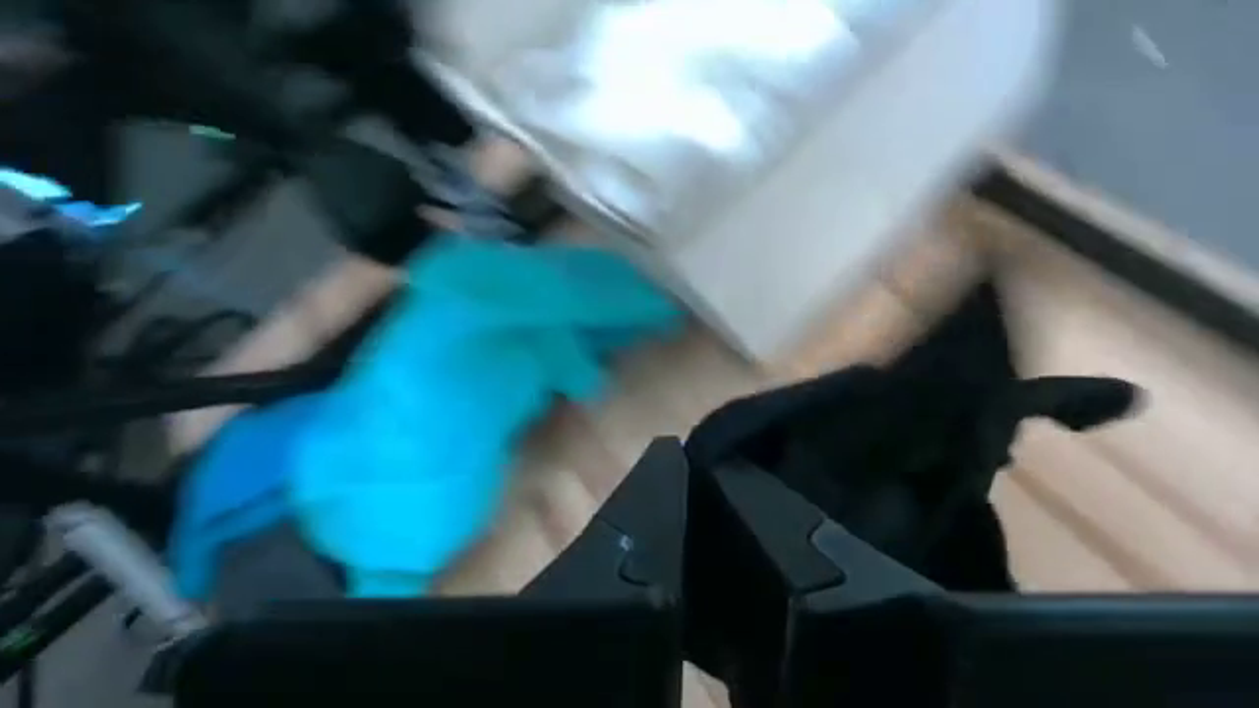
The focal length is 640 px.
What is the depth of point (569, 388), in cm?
50.9
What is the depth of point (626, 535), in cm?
7.0
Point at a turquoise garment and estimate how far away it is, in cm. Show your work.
Position in the image: (508, 325)
Opposite edges: (308, 541), (589, 249)
Apparent size = √((589 − 308)² + (541 − 249)²) = 405 px
Physical size ≈ 31.7 cm
Distance = focal length × physical size / apparent size = 640 × 31.7 / 405 = 50.1 cm
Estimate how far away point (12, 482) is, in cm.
52.3
